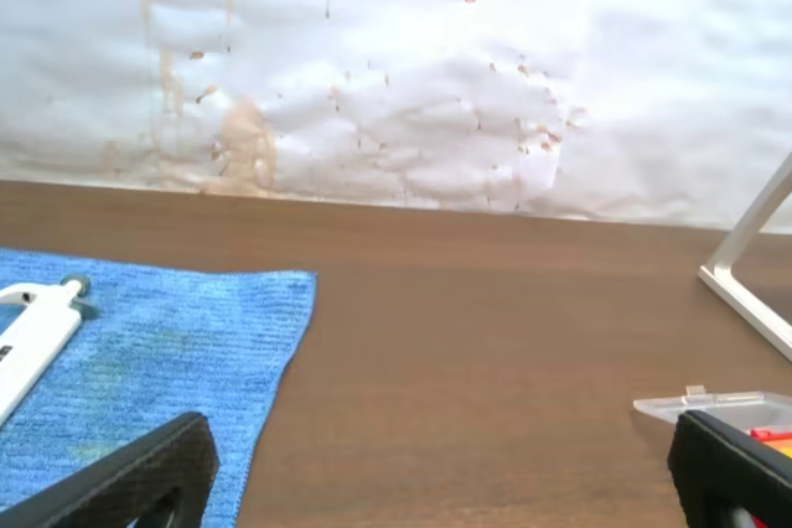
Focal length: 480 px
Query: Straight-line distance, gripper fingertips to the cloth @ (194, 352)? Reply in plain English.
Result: 0.304 metres from the fingertips.
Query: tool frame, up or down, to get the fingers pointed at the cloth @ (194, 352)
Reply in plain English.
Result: To aim directly at the cloth @ (194, 352), the end effector must shift, in its own frame, down.
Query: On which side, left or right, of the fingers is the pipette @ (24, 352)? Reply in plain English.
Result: Easy: left.
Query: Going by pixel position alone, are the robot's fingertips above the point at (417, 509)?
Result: Yes.
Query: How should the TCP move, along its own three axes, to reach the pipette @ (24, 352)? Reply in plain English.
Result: You'd move 0.273 metres left, 0.111 metres down and 0.158 metres forward.
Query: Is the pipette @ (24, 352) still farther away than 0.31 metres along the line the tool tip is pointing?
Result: No
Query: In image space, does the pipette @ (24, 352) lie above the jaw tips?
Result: Yes.
